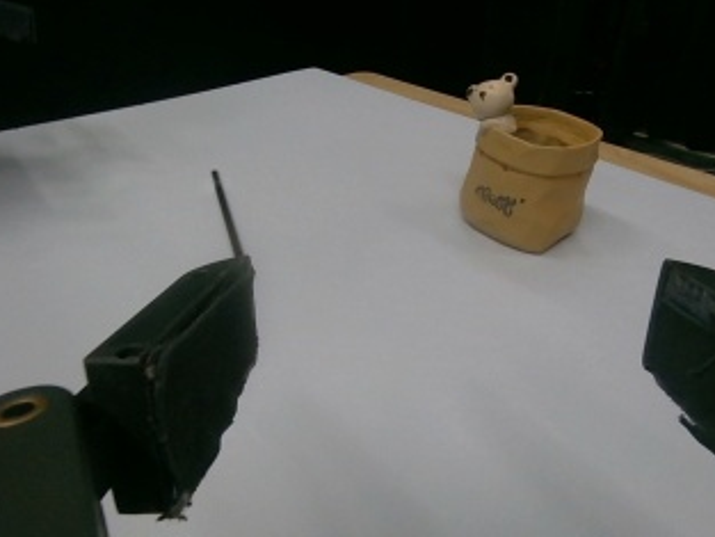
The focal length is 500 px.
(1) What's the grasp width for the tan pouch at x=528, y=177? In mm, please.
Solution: about 75 millimeters
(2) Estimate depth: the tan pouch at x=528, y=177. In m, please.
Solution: about 0.307 meters
